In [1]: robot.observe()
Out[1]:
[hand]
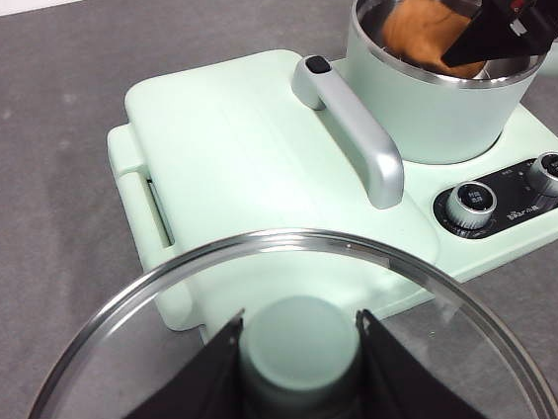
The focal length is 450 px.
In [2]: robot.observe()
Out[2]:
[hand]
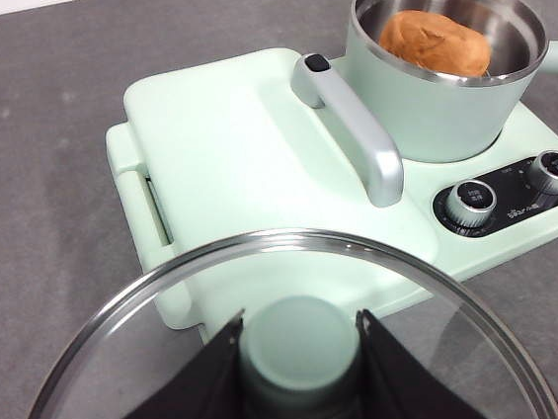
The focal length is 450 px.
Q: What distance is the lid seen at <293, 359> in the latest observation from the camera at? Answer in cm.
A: 10.3
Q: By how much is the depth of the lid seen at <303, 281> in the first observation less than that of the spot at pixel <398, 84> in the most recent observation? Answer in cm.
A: 5.2
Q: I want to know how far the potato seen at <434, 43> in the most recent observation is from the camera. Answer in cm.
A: 35.4
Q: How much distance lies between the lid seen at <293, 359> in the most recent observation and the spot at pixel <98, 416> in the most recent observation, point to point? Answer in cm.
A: 9.0
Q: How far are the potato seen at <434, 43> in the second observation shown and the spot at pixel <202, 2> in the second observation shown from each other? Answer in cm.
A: 39.1
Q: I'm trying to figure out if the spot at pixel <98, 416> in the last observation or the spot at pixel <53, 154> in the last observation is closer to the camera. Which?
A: spot at pixel <98, 416> in the last observation
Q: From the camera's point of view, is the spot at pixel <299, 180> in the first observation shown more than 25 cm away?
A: yes
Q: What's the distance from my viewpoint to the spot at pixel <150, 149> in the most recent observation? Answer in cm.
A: 34.6
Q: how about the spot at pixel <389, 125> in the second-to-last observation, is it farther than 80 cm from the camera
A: no
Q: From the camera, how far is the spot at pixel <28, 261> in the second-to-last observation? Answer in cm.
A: 38.6
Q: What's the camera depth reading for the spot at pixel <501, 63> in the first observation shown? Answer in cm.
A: 37.0
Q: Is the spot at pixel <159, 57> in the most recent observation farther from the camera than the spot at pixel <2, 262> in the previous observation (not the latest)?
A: yes
